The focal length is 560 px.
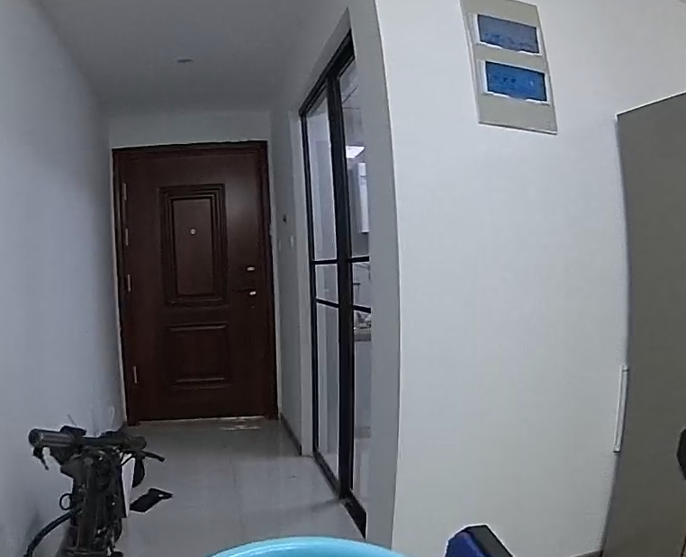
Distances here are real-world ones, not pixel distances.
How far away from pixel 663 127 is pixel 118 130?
3.726m

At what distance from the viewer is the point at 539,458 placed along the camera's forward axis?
6.028ft

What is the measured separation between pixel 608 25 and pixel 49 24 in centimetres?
244.4

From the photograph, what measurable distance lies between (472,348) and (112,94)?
9.939 feet

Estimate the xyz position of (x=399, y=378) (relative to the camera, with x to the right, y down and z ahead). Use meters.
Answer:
(0.181, 0.306, 1.715)

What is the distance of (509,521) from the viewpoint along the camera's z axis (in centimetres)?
182.3

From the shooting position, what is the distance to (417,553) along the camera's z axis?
5.720ft

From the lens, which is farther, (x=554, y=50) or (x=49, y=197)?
(x=49, y=197)

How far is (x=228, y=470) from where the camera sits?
3.168 m

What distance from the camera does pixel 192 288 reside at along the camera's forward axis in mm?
4166

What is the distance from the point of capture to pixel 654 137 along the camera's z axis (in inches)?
67.04

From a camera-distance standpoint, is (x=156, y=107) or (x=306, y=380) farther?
(x=156, y=107)

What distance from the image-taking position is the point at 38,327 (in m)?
1.951

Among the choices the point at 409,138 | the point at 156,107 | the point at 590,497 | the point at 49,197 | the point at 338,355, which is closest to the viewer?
the point at 409,138

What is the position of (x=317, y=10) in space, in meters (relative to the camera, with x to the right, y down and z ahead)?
(-0.058, -1.273, 2.409)

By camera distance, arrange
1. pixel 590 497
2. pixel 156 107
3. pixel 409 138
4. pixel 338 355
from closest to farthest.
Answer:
pixel 409 138, pixel 590 497, pixel 338 355, pixel 156 107

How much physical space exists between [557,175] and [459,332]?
67.0 cm

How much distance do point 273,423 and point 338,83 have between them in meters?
2.667

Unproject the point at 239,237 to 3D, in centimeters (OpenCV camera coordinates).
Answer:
(-78.9, -32.7, 424.5)

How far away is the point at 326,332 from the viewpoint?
3.114 m

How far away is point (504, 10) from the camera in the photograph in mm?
1787

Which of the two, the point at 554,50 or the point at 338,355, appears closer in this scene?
the point at 554,50

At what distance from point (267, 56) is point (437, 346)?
2.186 metres
